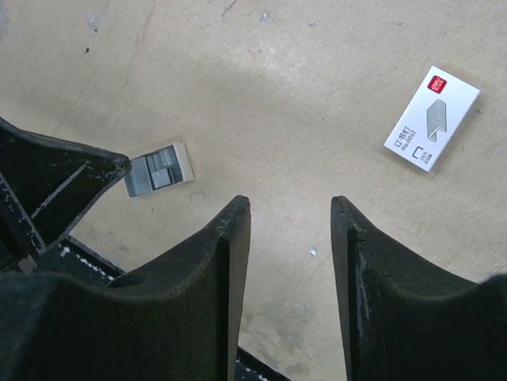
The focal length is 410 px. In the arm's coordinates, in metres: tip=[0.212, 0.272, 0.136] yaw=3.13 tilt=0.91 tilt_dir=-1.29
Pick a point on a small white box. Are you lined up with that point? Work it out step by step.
Small white box: at (445, 97)
Spot straight below the gripper: (359, 178)
Offset right in the picture: about 0.052 m
Offset up in the picture: about 0.049 m
Picture right, in the arm's axes = (cos(yaw), sin(yaw)) = (cos(3.13), sin(3.13)) = (-1.000, 0.012)
Picture up, in the arm's axes = (-sin(yaw), cos(yaw)) = (-0.012, -1.000)
Move = offset right * picture right + offset up * picture up = 0.052 * (-1.000, 0.012) + 0.049 * (-0.012, -1.000) = (-0.053, -0.048) m
Goal = tip + move = (0.212, 0.272) + (-0.053, -0.048) = (0.159, 0.224) m
Distance to move = sqrt((-0.053)^2 + (-0.048)^2) = 0.072 m
Lined up (within 0.02 m)? 0.072 >= 0.02, so no
